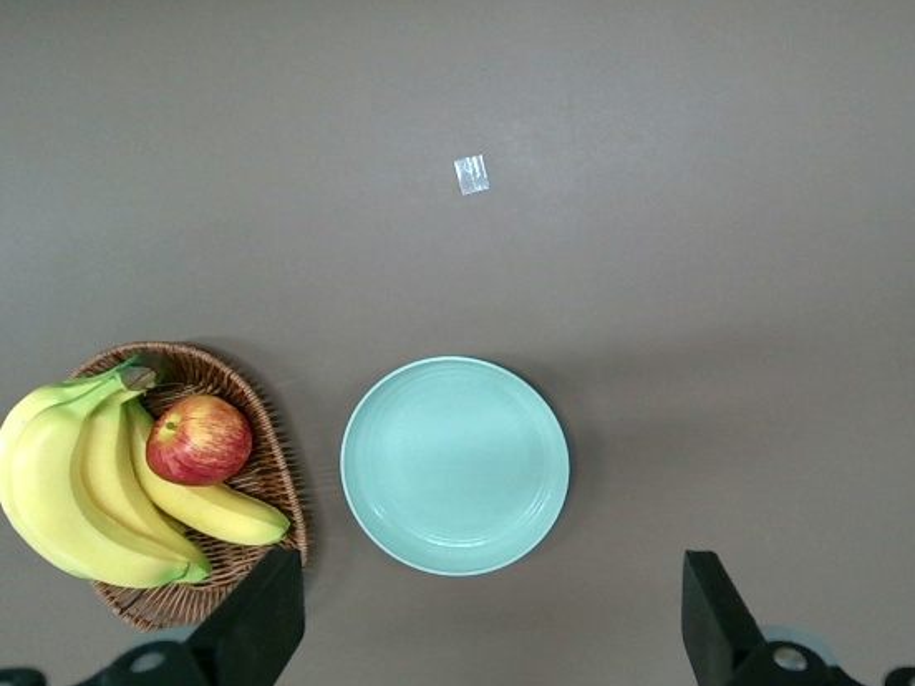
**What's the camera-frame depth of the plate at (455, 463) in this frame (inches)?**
Somewhere near 22.7 in.

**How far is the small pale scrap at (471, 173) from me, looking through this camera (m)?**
Estimated at 0.546 m.

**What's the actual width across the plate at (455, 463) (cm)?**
19.9 cm wide.

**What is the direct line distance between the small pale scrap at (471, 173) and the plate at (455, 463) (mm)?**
~256 mm

